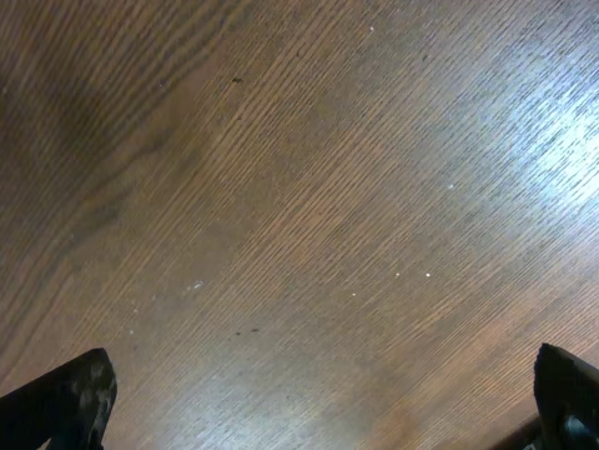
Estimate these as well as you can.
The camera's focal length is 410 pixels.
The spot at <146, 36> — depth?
approximately 18.5cm
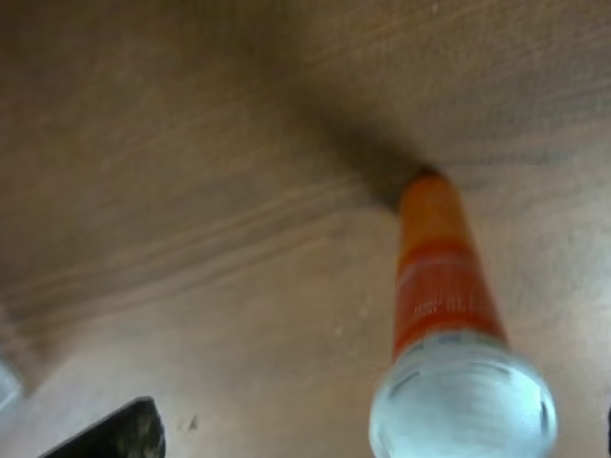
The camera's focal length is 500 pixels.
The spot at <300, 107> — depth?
approximately 20.8cm
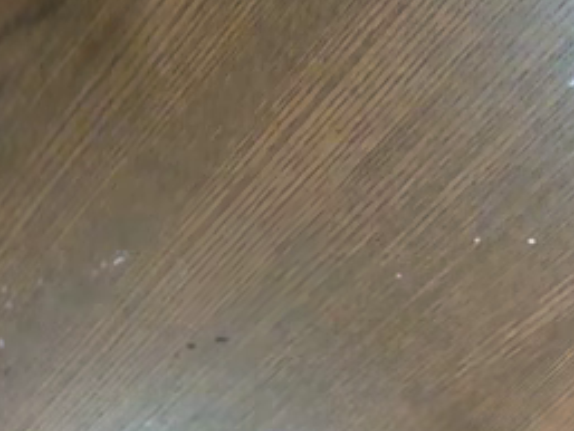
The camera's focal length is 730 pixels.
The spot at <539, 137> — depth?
approximately 21.9cm
